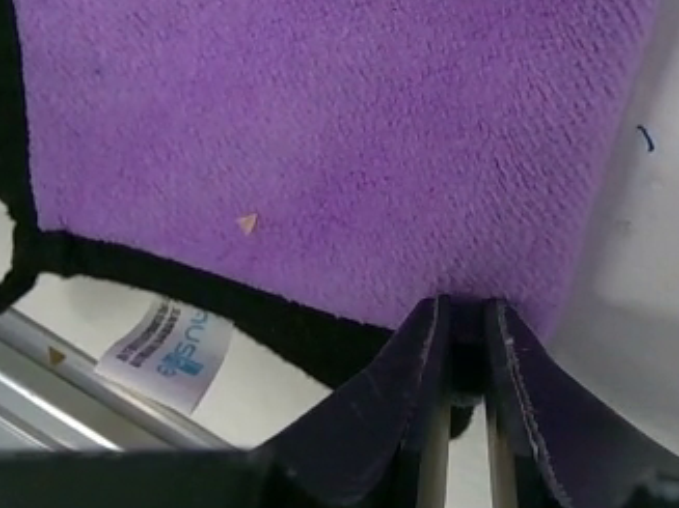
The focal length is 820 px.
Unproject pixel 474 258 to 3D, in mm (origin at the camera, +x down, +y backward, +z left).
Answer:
(1, -145, -24)

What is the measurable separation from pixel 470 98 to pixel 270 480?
0.343ft

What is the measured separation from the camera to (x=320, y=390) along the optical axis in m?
0.201

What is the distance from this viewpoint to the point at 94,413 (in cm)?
25.1

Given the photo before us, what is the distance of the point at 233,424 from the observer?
0.222 meters

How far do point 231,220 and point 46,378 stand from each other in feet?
0.378

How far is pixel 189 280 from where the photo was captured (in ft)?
0.590

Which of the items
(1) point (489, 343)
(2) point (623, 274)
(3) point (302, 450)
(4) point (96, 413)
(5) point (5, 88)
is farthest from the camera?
(4) point (96, 413)

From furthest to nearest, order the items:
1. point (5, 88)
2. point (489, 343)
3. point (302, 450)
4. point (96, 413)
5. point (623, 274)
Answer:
1. point (96, 413)
2. point (5, 88)
3. point (623, 274)
4. point (489, 343)
5. point (302, 450)

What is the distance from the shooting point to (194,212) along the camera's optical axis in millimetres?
172

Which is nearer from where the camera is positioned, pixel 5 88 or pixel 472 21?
pixel 472 21

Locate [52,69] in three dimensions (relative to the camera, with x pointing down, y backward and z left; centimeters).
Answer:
(-3.7, -17.4, 5.7)

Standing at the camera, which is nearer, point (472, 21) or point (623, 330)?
point (472, 21)

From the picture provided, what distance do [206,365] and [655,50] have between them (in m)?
0.108

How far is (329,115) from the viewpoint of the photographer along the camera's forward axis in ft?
0.490

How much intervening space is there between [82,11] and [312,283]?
68 mm

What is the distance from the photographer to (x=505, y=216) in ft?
0.457

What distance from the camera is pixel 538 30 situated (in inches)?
4.91

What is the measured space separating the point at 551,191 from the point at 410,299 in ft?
0.116

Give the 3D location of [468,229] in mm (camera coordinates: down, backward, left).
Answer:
(-4, -143, -23)

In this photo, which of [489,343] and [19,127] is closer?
[489,343]

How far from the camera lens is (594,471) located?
0.073 meters

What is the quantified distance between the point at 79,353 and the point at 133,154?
90 mm
